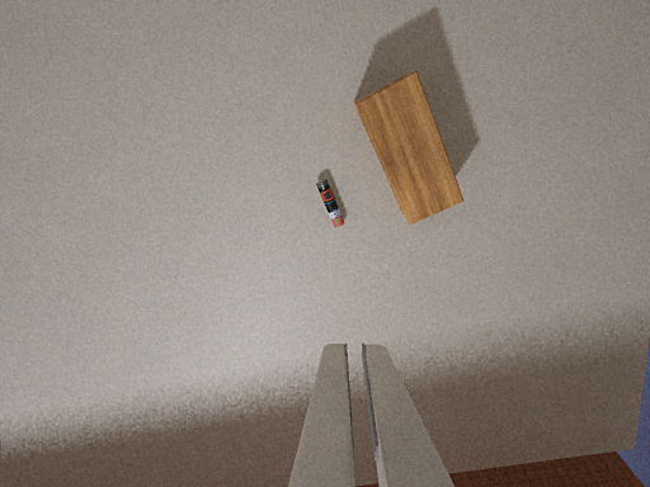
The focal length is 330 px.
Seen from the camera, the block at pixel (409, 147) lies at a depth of 9.5 inches.
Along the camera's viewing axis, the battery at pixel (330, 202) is 11.5 inches out.
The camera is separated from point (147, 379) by 15.7 inches.
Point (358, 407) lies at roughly 16.0 inches from the camera.
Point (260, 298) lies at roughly 13.7 inches from the camera.
